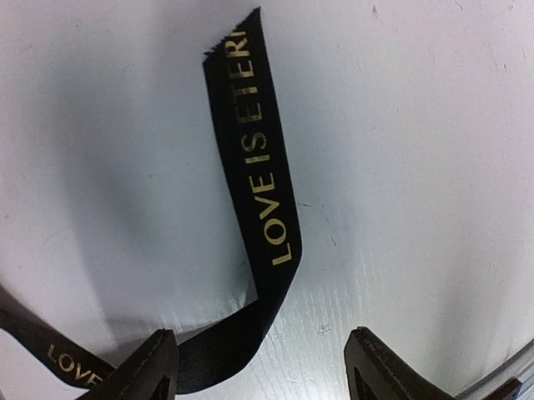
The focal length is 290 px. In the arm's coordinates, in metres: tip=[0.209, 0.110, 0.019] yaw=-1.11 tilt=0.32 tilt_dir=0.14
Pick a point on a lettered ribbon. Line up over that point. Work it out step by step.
Lettered ribbon: at (263, 184)
Going straight down, the gripper lands at: (259, 309)
Offset right in the image ~ 0.002 m
Offset up in the image ~ 0.055 m
Image right, in the arm's axes = (cos(yaw), sin(yaw)) = (cos(-1.11), sin(-1.11)) = (0.445, -0.896)
Image up, in the arm's axes = (-sin(yaw), cos(yaw)) = (0.896, 0.445)
Move = offset right * image right + offset up * image up = 0.002 * (0.445, -0.896) + 0.055 * (0.896, 0.445) = (0.050, 0.023) m
Target = tip + move = (0.209, 0.110) + (0.050, 0.023) = (0.259, 0.133) m
Distance to move = sqrt(0.050**2 + 0.023**2) = 0.055 m
Lined up already (within 0.02 m)? 0.055 >= 0.02, so no
